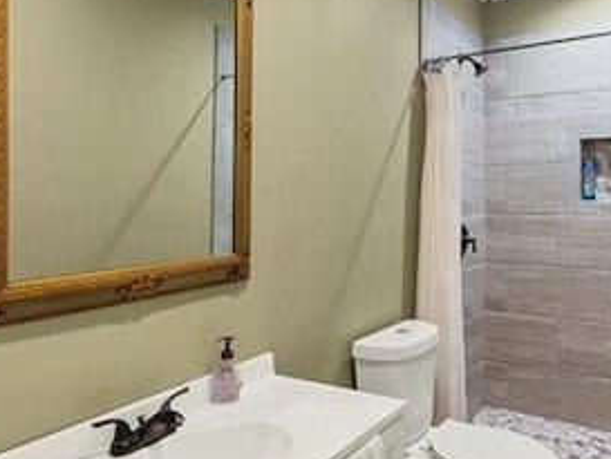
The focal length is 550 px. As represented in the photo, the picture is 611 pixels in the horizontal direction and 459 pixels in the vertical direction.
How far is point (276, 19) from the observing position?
1710 millimetres

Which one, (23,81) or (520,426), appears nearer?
(23,81)

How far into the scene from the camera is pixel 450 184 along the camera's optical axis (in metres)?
2.46

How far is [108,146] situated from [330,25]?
0.95 meters

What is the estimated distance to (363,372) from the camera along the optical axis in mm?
2084

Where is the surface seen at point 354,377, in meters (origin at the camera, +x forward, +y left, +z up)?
(2.12, -0.21, -0.54)

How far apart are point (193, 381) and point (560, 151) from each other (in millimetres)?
2399

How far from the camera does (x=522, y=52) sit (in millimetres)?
3067

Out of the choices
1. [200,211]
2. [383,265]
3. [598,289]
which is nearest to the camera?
[200,211]

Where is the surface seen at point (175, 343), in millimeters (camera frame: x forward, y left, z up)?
(1502, 301, -274)

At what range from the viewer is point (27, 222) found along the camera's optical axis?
3.94ft

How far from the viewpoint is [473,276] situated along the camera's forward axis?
10.2 feet

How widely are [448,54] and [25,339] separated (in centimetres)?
231

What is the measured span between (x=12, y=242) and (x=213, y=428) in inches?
23.8

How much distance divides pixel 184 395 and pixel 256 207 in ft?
1.75

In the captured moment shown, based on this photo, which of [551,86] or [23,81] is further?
[551,86]

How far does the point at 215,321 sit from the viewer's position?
160 cm

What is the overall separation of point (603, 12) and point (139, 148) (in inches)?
106

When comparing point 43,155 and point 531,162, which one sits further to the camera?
point 531,162

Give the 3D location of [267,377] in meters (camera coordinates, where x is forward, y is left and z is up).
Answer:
(1.72, 0.09, -0.42)

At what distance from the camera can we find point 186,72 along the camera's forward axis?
58.6 inches

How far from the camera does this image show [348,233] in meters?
2.08

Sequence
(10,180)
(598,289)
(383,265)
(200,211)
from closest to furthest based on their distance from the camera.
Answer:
(10,180) → (200,211) → (383,265) → (598,289)
